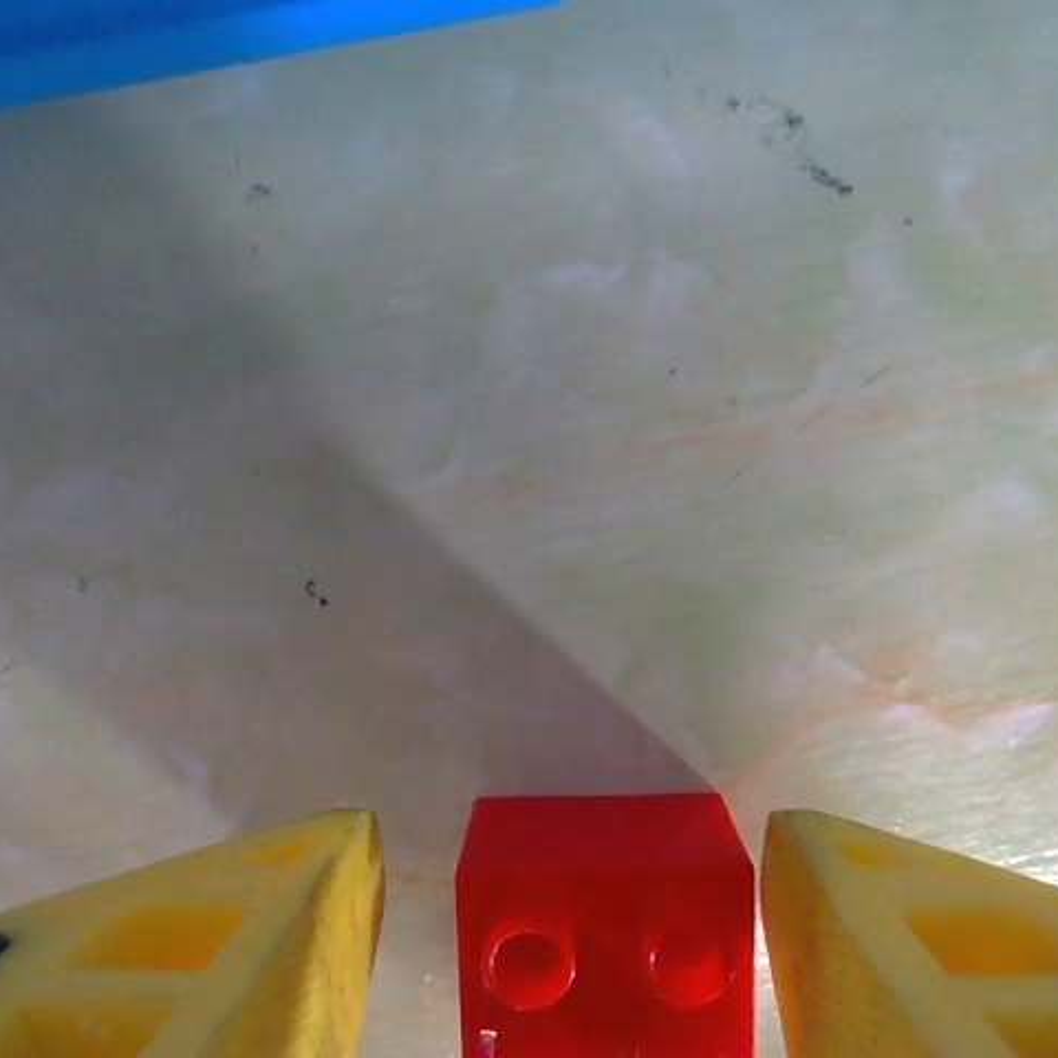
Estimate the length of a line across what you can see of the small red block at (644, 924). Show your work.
Actual size: about 3.0 cm
Opposite edges: (457, 924), (752, 924)
Apparent size = 752 - 457 = 295 px
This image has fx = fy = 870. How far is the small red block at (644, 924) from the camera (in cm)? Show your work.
Depth = focal length * actual size / apparent size = 870 * 3.0 / 295 = 8.8 cm
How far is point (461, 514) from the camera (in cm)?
10.6
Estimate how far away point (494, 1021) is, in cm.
8.9
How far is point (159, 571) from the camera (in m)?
0.107
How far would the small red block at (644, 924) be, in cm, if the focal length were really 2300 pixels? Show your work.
Depth = focal length * actual size / apparent size = 2300 * 3.0 / 295 = 23.4 cm
